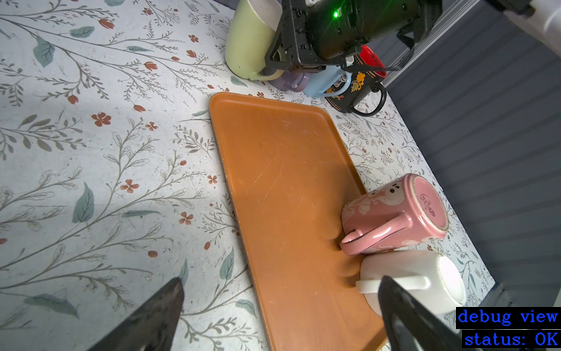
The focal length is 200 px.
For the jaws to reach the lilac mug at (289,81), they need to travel 22 mm to the right, 69 mm up and 350 mm forward.
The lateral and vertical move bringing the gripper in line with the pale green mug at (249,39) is 42 mm to the left and 125 mm up.
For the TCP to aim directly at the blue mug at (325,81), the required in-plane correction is 99 mm to the right and 67 mm up.
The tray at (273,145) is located 250 mm from the end effector's fingertips.
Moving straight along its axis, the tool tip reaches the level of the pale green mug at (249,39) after 284 mm.
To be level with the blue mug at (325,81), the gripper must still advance 388 mm.
